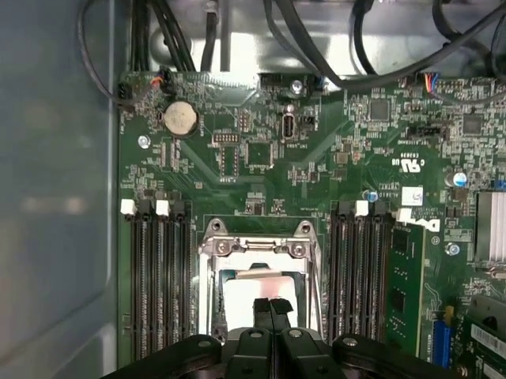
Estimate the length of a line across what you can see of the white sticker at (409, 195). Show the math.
Real size ≈ 1.3 cm
Edges: (401, 195), (422, 195)
Apparent size = 422 − 401 = 21 px
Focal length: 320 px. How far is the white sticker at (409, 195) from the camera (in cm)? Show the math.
Distance = focal length × real size ÷ apparent size = 320 × 1.3 ÷ 21 = 19.8 cm
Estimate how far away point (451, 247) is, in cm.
19.3
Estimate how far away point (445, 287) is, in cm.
19.6
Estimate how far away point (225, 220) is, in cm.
19.7
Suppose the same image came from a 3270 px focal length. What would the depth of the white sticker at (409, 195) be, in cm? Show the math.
Distance = focal length × real size ÷ apparent size = 3270 × 1.3 ÷ 21 = 202.4 cm
